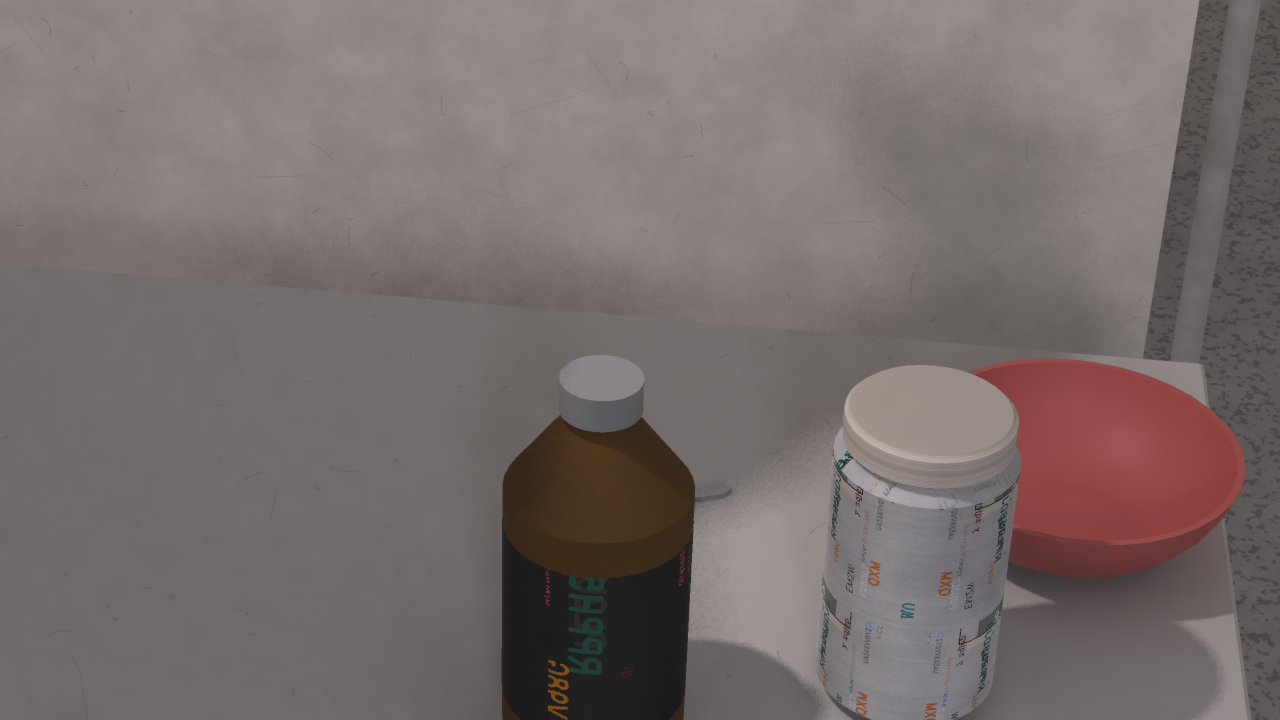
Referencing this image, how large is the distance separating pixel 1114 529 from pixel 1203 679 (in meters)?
0.096

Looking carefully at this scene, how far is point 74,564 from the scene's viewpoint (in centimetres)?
106.7

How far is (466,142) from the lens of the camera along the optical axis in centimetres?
153.9

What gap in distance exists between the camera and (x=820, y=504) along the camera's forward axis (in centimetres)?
111.9

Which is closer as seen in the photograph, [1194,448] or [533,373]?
[1194,448]

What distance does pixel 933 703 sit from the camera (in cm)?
98.3

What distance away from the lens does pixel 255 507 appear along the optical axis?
1.104 m

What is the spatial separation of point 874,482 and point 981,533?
0.143 feet

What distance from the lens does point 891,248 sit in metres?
1.546

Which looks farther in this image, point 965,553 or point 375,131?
point 375,131

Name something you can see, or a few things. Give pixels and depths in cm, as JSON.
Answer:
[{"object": "jar", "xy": [917, 544], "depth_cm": 94.3}]

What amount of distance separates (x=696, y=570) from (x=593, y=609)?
15.4 centimetres

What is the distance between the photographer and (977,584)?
95.9 cm

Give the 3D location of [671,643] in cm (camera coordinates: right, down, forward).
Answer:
(1.2, 10.4, 95.4)

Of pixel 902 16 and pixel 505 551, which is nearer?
pixel 505 551

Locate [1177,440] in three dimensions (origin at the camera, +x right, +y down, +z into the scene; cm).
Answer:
(23.2, 3.5, 112.3)

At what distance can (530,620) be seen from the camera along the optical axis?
0.942m

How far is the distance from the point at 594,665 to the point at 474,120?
64.6cm
